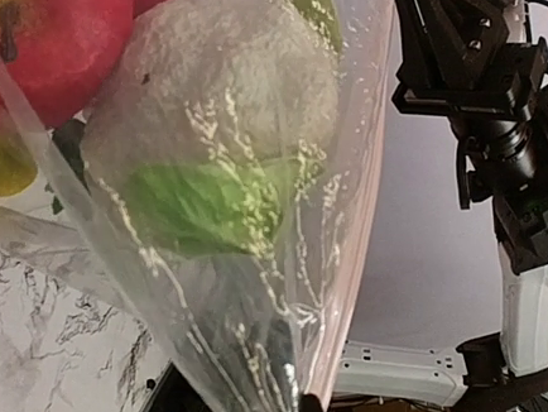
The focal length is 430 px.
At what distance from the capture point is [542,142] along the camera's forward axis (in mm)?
280

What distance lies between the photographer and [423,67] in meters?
0.234

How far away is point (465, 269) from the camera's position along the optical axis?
2.089 ft

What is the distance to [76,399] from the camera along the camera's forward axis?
0.305 m

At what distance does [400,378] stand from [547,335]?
6.60 inches

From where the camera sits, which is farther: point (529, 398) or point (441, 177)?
point (441, 177)

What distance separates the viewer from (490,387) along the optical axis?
418 mm

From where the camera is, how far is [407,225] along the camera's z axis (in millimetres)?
627

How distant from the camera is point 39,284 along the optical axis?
0.302 meters

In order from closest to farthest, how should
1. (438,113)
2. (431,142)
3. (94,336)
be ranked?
(438,113)
(94,336)
(431,142)

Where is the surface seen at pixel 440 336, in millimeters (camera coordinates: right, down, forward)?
(291, 233, 691)

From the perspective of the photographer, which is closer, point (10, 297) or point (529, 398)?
point (10, 297)

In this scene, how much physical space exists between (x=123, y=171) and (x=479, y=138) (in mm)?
233

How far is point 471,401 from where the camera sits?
42.1cm

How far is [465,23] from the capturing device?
0.228 metres

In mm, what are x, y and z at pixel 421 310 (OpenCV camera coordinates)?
(247, 177, 677)

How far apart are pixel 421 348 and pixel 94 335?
0.570 m

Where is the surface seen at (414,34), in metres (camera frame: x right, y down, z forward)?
(0.081, -0.099, 0.225)

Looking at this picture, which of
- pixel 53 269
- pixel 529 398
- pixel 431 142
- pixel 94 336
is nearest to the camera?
pixel 53 269

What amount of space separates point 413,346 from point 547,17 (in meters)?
0.585

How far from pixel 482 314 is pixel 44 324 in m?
0.657

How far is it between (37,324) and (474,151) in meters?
0.349

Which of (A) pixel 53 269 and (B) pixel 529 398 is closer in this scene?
(A) pixel 53 269
